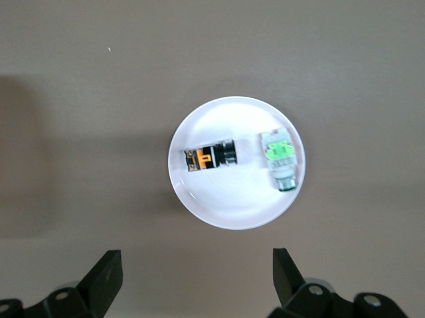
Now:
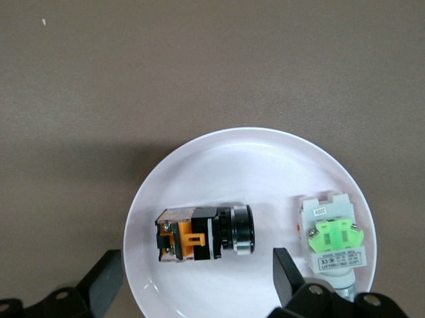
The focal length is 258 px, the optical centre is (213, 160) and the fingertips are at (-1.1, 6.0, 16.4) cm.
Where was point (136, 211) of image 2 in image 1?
[173, 149]
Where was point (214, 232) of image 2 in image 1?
[215, 154]
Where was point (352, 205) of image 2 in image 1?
[289, 133]
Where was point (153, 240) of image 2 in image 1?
[184, 162]
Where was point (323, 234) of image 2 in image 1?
[272, 149]
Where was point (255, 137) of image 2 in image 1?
[233, 102]
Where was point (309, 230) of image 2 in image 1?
[266, 149]
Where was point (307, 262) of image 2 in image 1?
[267, 167]
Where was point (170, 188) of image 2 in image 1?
[190, 136]
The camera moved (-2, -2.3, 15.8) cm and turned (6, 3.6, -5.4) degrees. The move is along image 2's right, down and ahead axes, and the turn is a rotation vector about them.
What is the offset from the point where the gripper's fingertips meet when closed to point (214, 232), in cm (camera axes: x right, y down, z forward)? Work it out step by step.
In image 1: (215, 154)
Lens distortion: small
Corrected for the turn = (215, 154) rotated by (-6, -3.6, 5.4) degrees = (198, 180)
Disparity in y = 180 − 232 = -52 px
Pixels from centre = 180 − 160 = 20 px
Depth = (focal length × move down − pixels from centre × move ahead) / disparity = (258 × (-2.3) − 20 × 15.8) / (-52) = (-593.4 − 316) / (-52) = -909.4 / (-52) = 17.5 cm
Right of the camera = (x − centre x) × depth / focal length = (214 − 213) × 17.5 / 258 = 0.1 cm
Down from the camera = (y − centre y) × depth / focal length = (232 − 160) × 17.5 / 258 = 4.9 cm
Offset = (right, down, depth) − fingertips = (0.1, 4.9, 17.5) − (-1.1, 6.0, 16.4) = (1.2, -1.1, 1.1) cm
If I closed now, would that point be between the fingertips? maybe
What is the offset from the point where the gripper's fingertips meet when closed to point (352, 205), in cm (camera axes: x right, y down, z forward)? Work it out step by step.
In image 1: (289, 133)
Lens distortion: small
Corrected for the turn = (289, 133) rotated by (-6, -3.6, 5.4) degrees = (272, 167)
Disparity in x = 272 − 352 = -80 px
Pixels from centre = 272 − 213 = 59 px
Depth = (focal length × move right − pixels from centre × move ahead) / disparity = (258 × (-2) − 59 × 15.8) / (-80) = (-516 − 932.2) / (-80) = -1448.2 / (-80) = 18.1 cm
Right of the camera ≈ 9.9 cm
Down from the camera ≈ 3.2 cm
Offset = (right, down, depth) − fingertips = (9.9, 3.2, 18.1) − (-1.1, 6.0, 16.4) = (11.0, -2.8, 1.7) cm
If I closed now, would that point be between the fingertips? no
